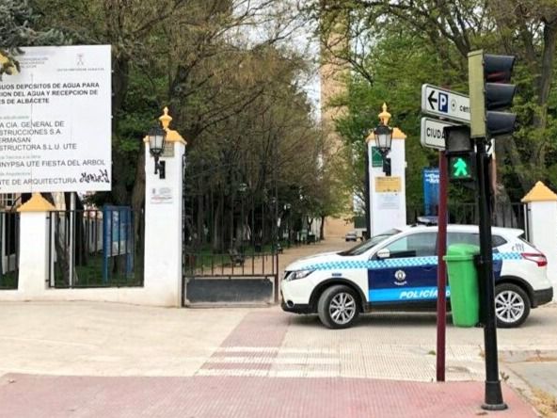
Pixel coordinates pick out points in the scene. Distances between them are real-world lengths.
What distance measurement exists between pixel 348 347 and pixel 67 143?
26.6 ft

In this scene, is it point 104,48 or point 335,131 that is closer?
point 104,48

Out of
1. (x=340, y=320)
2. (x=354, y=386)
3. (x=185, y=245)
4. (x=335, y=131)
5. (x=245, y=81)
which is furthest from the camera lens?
(x=335, y=131)

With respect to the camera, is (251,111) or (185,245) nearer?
(185,245)

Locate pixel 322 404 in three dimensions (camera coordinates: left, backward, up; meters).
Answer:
(-0.44, -6.72, -1.98)

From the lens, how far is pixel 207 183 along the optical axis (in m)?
14.9

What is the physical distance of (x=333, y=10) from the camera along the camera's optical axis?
1806 centimetres

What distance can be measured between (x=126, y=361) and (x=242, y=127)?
17.7m

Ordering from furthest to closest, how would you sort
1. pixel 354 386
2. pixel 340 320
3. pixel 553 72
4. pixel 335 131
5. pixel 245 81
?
pixel 335 131, pixel 553 72, pixel 245 81, pixel 340 320, pixel 354 386

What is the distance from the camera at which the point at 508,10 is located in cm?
1551

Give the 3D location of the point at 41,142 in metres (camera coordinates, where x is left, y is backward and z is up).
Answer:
(5.19, -14.38, 1.46)

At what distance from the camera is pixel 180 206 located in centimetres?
1399

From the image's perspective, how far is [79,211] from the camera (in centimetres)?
1403

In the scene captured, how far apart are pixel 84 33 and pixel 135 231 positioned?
5084mm

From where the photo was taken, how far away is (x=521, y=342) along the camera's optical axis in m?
10.2

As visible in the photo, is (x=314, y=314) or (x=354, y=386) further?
(x=314, y=314)

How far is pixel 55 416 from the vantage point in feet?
20.8

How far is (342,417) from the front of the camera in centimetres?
622

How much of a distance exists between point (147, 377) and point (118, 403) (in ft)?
3.90

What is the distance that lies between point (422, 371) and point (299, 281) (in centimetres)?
340

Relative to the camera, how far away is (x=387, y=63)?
2248 centimetres

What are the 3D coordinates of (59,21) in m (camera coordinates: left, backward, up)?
(5.47, -16.41, 4.69)

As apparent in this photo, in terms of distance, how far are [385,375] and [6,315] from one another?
7705mm
